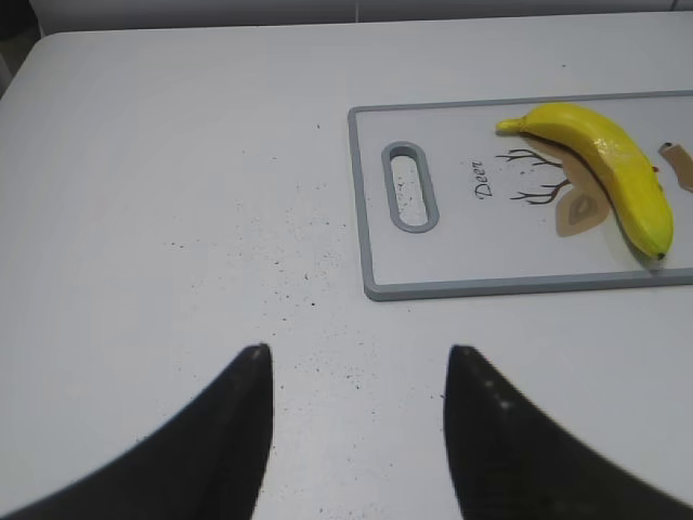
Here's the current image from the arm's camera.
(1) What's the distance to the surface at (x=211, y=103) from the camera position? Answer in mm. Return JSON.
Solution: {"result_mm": 535}
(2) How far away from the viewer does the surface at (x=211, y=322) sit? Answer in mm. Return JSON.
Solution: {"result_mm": 378}
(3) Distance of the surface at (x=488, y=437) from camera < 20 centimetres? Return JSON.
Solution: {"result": true}
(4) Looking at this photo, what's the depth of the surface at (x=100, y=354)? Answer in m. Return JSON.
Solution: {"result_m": 0.363}
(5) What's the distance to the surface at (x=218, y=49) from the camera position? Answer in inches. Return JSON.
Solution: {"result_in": 23.4}
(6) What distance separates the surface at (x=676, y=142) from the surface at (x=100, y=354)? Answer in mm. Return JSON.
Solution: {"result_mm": 502}
